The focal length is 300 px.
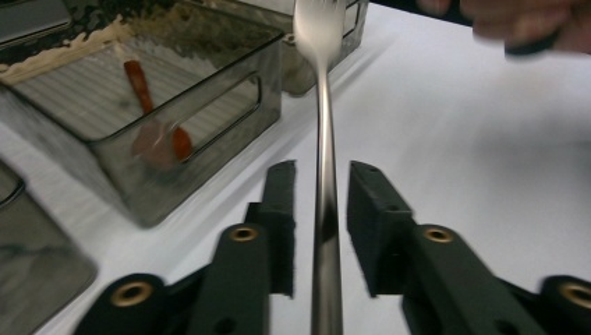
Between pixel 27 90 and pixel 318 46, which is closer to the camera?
pixel 318 46

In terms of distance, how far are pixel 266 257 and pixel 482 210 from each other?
0.20 m

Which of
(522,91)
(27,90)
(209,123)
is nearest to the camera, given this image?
(209,123)

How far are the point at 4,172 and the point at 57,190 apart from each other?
0.310ft

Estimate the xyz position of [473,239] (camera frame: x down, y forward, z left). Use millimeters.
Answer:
(47, 198, -117)

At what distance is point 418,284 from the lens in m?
0.07

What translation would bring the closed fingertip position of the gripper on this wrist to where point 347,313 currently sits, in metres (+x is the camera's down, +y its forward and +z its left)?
(0.072, 0.051, -0.019)

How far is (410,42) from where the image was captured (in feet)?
1.26

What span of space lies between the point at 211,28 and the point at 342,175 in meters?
0.17

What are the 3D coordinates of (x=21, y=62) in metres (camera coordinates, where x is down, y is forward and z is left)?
(-0.105, 0.300, 0.274)

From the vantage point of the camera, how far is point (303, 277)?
17.7cm

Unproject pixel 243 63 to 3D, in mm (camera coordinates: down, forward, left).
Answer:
(-67, 194, 34)

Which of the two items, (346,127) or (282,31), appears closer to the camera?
(282,31)

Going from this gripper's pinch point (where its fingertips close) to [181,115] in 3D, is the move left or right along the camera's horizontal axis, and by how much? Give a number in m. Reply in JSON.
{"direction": "left", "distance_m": 0.074}

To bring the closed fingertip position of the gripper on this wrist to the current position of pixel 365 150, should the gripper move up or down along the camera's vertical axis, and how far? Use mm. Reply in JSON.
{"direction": "up", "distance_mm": 22}

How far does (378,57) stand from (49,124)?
319 mm

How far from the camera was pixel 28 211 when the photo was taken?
123 mm

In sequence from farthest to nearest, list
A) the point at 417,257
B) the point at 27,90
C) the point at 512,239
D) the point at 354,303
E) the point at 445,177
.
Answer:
the point at 27,90 → the point at 445,177 → the point at 512,239 → the point at 354,303 → the point at 417,257

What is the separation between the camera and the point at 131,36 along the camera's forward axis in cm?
34.3

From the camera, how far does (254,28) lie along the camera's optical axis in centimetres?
23.6

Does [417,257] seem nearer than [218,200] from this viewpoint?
Yes

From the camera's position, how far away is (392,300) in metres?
0.17

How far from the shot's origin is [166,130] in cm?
16.5

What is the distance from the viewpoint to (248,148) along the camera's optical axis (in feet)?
0.81

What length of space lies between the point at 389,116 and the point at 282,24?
0.414 feet

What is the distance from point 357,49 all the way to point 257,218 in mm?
338

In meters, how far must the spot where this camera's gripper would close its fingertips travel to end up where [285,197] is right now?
0.03
